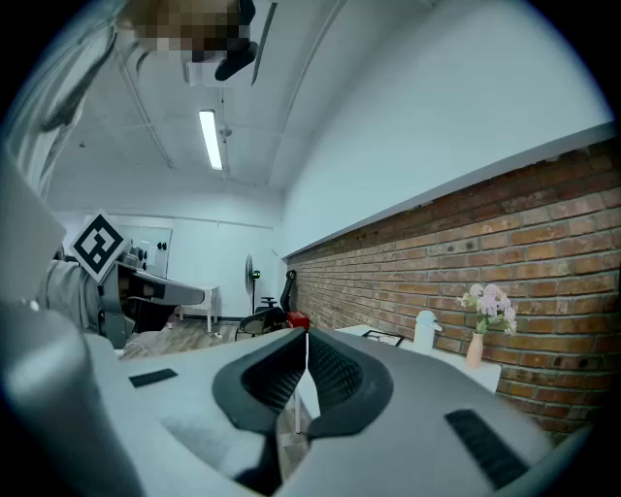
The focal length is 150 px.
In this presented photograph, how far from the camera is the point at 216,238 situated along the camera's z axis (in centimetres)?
283.6

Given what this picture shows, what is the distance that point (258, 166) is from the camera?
2676mm

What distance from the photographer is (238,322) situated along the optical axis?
267.6 cm

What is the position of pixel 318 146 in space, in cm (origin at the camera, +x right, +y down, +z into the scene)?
(10.9, -134.6, 163.6)

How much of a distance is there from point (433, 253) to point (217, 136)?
3001mm

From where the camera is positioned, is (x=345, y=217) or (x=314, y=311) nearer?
(x=345, y=217)

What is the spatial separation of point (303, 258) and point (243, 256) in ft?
4.972

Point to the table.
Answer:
(466, 366)

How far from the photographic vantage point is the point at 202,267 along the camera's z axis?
264.3cm

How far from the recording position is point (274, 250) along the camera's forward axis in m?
3.251

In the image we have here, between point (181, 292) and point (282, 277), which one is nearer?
point (181, 292)

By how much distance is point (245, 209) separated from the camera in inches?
124.41

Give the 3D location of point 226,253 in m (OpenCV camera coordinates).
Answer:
(-1.778, 0.052, 2.871)

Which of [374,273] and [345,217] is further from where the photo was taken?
[345,217]

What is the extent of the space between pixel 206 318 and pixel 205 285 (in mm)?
722

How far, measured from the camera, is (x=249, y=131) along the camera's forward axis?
1787mm

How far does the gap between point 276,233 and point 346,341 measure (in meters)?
3.383

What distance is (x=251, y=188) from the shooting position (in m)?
3.279
